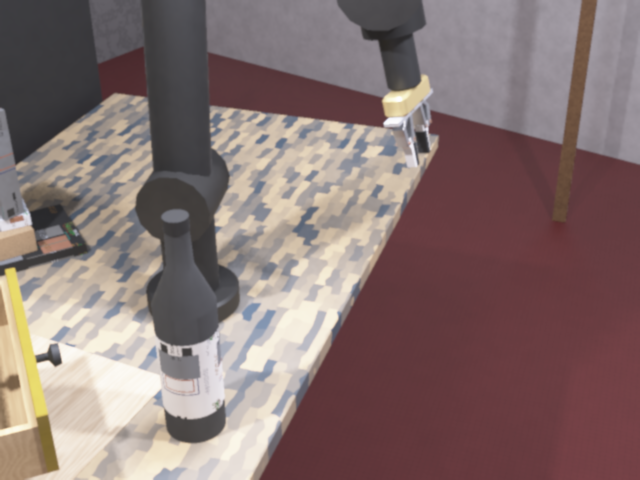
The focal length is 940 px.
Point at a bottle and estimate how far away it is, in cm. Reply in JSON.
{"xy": [187, 340], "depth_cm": 108.3}
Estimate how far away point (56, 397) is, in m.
1.239
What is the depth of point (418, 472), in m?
2.364
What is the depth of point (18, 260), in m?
1.496
